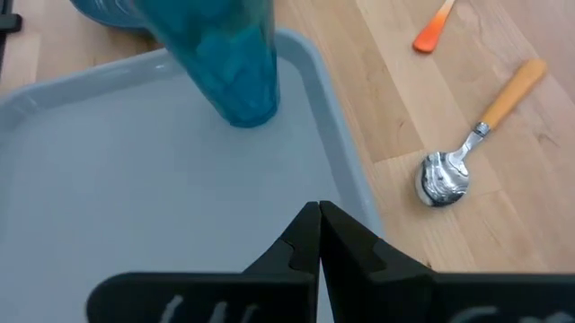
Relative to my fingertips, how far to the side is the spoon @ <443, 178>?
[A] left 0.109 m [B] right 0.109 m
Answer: [B]
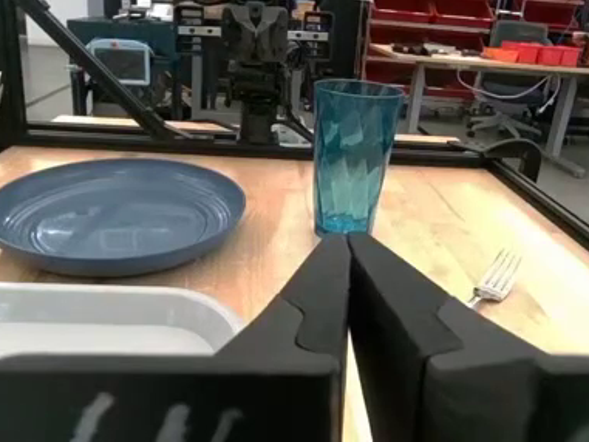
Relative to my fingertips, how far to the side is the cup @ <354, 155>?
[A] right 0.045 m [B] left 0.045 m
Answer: [A]
